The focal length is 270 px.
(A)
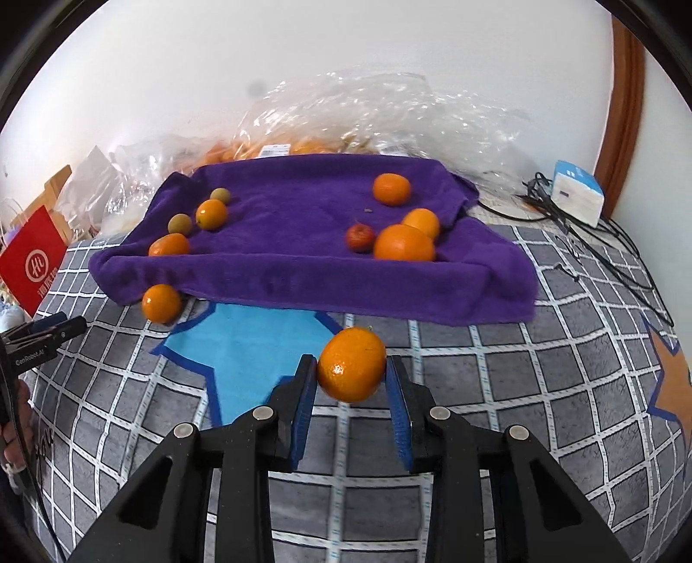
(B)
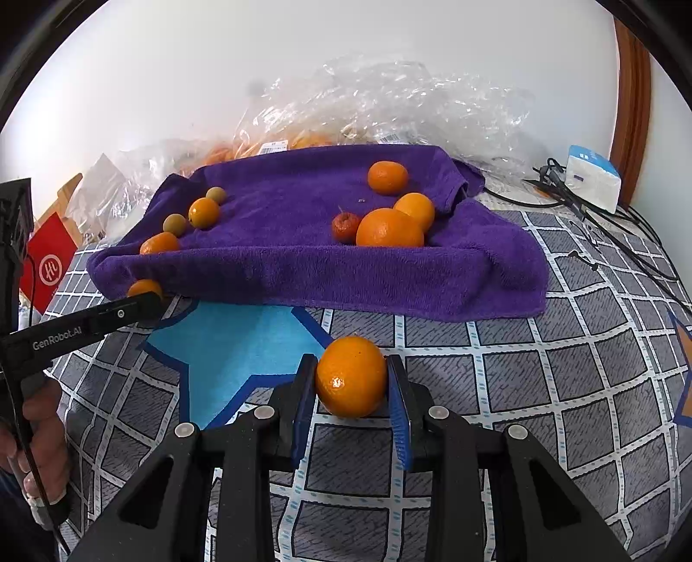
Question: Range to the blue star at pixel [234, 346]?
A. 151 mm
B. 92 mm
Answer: A

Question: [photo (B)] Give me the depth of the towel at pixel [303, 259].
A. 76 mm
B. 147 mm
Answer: B

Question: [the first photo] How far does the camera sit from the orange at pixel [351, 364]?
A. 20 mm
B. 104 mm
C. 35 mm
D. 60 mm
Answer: B

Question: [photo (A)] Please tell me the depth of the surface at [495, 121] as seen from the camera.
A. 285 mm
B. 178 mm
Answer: A

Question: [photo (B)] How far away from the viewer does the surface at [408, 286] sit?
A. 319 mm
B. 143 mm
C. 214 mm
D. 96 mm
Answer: B

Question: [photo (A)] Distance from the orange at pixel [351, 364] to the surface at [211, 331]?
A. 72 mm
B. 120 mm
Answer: B

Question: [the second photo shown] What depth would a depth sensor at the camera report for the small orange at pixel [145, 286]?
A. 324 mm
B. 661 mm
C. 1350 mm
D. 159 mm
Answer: D

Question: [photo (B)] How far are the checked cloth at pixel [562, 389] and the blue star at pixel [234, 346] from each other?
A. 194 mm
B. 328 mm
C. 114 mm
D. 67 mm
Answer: A

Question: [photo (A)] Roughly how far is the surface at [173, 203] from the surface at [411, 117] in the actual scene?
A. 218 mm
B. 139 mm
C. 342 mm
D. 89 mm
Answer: C

